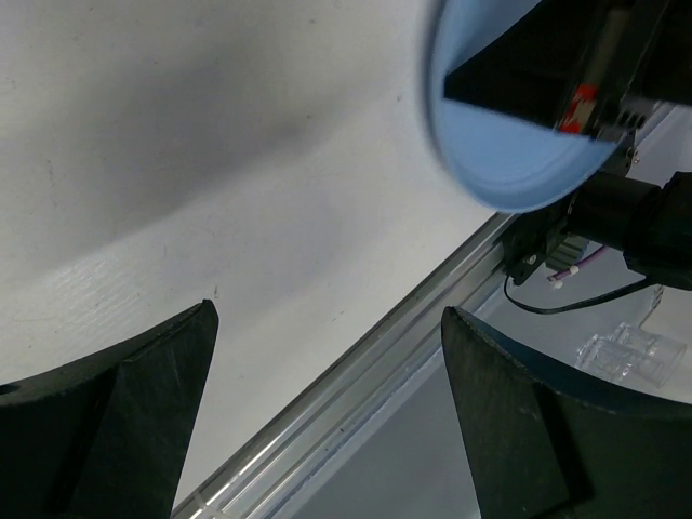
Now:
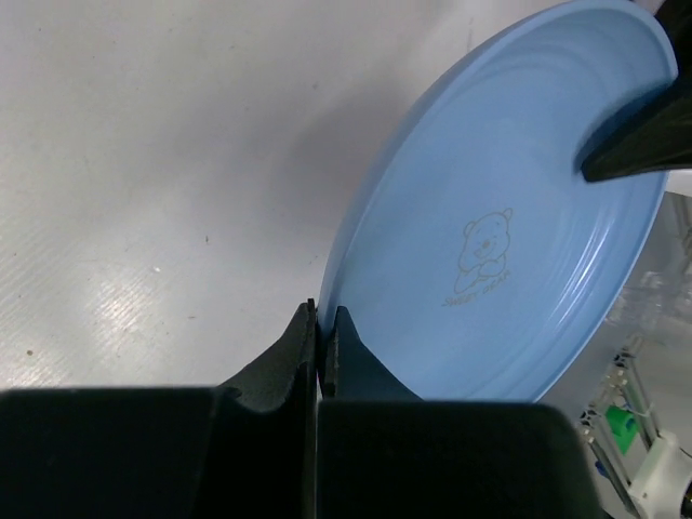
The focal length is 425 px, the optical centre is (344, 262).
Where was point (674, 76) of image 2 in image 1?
out of view
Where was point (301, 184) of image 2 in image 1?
[349, 227]
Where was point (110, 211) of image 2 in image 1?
[81, 253]
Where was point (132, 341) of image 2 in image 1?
hidden
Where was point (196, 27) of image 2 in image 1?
out of view
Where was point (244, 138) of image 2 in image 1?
[295, 161]
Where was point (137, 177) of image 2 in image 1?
[132, 205]
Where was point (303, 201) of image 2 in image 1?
[345, 248]
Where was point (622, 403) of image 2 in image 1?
hidden
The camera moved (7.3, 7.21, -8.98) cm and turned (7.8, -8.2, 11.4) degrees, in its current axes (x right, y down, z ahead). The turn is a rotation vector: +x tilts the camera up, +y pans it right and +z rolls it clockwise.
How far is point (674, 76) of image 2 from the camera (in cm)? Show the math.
Match in image 1: out of view, so can't triangulate
Estimated depth ≈ 17.2 cm
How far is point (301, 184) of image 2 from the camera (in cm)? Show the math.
Match in image 1: (349, 227)
Lens distortion: small
Without the rotation = (349, 227) rotated by (-7.8, 8.2, -11.4) degrees = (409, 278)
Shift in x = 409 - 301 = 108 px
Pixels from centre = 409 - 344 = 65 px
Depth = (focal length * move right - pixels from centre * move ahead) / shift = (425 * 7.3 - 65 * (-8.98)) / 108 = (3102.5 - (-583.7)) / 108 = 3686.2 / 108 = 34.1 cm
